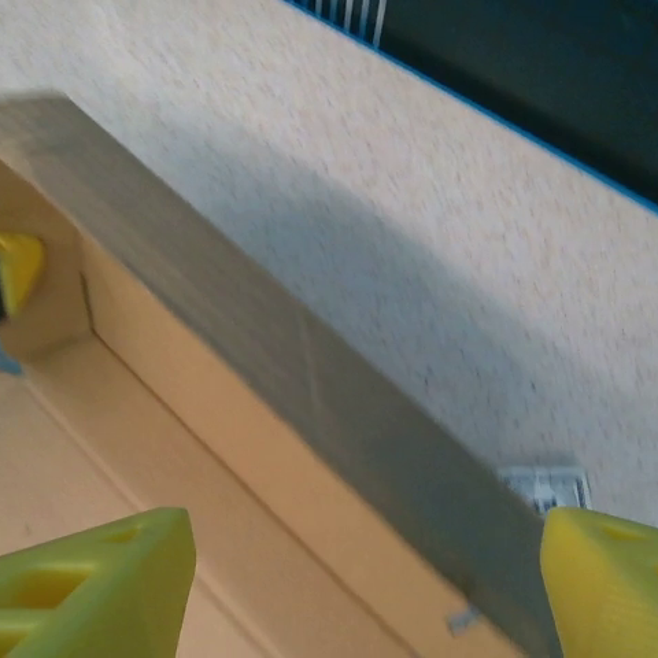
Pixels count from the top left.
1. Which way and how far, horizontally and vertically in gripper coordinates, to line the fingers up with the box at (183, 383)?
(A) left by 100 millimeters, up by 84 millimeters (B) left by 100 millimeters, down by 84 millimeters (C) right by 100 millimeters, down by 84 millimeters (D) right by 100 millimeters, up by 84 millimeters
B
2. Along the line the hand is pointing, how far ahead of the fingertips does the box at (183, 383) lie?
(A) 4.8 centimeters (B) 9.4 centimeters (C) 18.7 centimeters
C
